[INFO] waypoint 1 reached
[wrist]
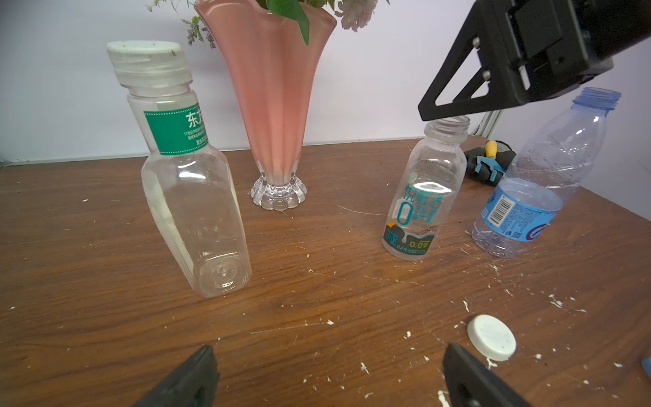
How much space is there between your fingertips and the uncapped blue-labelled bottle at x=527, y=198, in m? 0.304
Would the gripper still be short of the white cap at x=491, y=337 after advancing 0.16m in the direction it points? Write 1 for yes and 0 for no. 0
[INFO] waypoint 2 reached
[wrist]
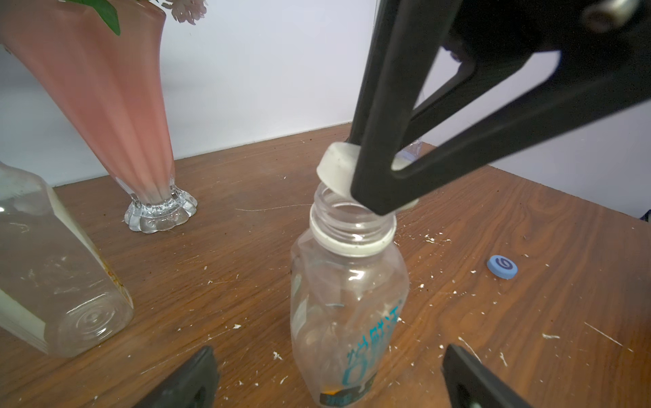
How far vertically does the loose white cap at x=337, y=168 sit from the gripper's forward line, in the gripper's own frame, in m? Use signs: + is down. -0.066
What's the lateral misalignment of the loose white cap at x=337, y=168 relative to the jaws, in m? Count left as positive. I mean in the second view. -0.004
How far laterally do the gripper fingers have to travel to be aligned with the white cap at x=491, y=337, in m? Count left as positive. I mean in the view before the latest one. -0.166
